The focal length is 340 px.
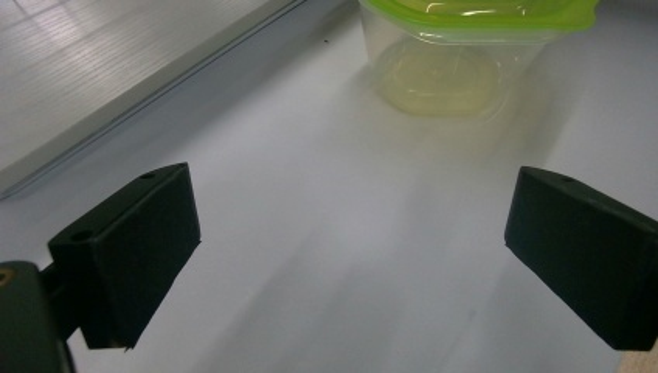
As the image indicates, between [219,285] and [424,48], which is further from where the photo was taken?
[424,48]

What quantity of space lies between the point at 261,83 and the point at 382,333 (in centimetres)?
14.9

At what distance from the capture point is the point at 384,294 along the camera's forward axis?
12.9 centimetres

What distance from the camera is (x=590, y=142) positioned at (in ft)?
0.538

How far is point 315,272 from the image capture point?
13.5 centimetres

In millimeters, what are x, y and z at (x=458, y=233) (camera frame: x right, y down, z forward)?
(54, 20, 141)

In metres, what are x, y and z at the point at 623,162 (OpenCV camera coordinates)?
(0.138, -0.011, 0.157)

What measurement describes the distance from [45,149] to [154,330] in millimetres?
107

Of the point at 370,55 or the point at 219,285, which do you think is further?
the point at 370,55

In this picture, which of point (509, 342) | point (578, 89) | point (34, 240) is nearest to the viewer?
point (509, 342)

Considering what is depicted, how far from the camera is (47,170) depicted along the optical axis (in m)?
0.166

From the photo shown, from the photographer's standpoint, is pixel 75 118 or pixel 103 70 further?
pixel 103 70

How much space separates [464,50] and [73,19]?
0.251 meters

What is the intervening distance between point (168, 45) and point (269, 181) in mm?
111

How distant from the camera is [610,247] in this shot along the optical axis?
64 mm

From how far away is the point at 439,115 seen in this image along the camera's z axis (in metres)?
0.178

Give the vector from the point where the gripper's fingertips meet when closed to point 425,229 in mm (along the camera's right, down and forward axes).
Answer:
(31, 16, 31)

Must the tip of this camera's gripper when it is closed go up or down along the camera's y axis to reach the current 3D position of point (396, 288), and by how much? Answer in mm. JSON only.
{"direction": "down", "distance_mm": 37}

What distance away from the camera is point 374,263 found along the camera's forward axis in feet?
0.445

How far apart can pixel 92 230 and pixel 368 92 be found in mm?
156

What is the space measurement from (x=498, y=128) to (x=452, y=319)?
0.331 ft

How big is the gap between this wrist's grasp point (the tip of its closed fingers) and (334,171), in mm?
51

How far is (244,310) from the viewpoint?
12.8 centimetres

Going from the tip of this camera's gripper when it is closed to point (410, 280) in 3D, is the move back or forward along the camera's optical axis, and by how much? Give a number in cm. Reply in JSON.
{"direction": "forward", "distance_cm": 2.0}

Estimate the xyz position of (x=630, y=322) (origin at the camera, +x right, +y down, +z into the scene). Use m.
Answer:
(0.055, 0.025, 0.061)

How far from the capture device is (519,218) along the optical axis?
88 millimetres

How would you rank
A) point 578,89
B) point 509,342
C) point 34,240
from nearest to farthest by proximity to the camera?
point 509,342
point 34,240
point 578,89
